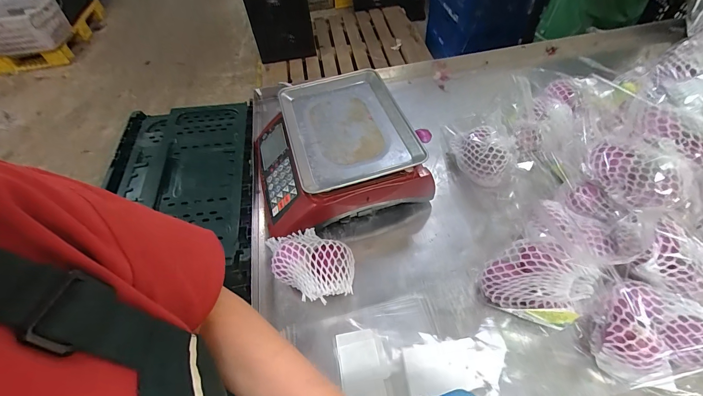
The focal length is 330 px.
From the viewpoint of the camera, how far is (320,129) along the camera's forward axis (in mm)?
702

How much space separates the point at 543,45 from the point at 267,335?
3.661ft

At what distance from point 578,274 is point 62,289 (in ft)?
1.810

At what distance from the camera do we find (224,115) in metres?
1.092

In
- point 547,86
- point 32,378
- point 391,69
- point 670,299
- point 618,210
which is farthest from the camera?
point 391,69

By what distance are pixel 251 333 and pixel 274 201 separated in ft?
1.203

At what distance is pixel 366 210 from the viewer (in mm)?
645

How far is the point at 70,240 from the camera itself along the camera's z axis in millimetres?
197

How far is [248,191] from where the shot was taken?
0.844m

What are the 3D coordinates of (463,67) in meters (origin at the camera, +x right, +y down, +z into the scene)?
(0.351, -0.408, 1.019)

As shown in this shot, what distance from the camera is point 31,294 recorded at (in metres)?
0.169

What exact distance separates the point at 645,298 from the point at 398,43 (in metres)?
2.605

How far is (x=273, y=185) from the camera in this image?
71.1cm

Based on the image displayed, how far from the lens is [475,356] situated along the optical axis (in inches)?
19.03

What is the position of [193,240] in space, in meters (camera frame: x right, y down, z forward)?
(-0.169, 0.045, 0.349)

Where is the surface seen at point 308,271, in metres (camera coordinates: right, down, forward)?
(-0.071, 0.121, 0.535)

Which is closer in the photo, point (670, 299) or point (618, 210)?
point (670, 299)

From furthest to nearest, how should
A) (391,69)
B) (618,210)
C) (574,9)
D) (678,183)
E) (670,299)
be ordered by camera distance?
(574,9)
(391,69)
(618,210)
(678,183)
(670,299)

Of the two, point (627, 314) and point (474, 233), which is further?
point (474, 233)

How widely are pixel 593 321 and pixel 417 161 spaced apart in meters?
0.382

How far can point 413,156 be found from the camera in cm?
61.1

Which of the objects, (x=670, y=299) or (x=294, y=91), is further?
(x=294, y=91)

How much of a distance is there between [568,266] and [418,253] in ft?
0.825
